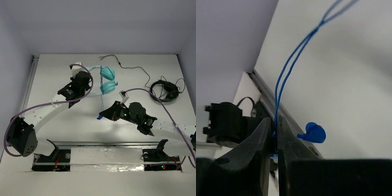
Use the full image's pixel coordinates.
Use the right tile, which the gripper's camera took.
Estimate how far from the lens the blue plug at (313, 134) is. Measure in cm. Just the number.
16.4
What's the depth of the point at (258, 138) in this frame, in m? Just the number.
0.100
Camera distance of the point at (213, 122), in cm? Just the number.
39.1
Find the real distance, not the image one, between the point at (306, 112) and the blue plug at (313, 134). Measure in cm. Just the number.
22.2
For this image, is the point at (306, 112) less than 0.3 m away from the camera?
No.
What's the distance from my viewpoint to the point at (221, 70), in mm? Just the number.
670
